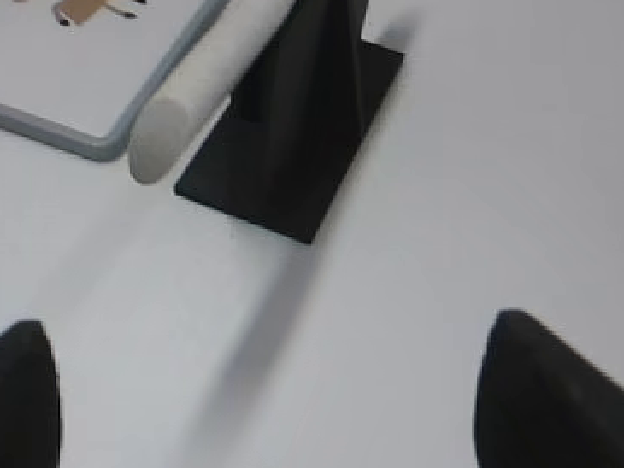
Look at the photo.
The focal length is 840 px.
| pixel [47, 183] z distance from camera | 42.6 centimeters |
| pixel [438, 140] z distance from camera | 47.3 centimeters |
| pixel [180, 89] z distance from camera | 27.2 centimeters |
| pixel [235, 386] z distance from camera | 37.2 centimeters |
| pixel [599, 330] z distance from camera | 41.1 centimeters |
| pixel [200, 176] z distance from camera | 43.4 centimeters |
